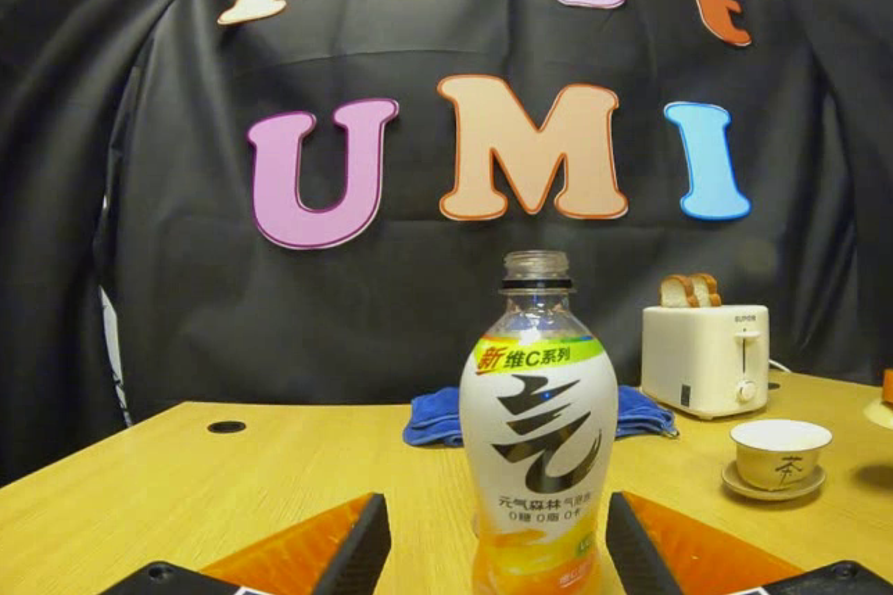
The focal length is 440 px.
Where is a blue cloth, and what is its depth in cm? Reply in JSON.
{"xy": [430, 427], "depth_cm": 51.3}
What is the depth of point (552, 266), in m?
0.183
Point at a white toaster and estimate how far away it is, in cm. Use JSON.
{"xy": [702, 341], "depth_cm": 55.9}
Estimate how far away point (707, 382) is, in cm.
55.2
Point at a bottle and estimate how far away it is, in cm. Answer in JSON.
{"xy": [535, 383], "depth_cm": 15.6}
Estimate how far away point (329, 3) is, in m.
0.742
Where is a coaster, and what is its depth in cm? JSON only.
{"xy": [732, 476], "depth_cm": 31.5}
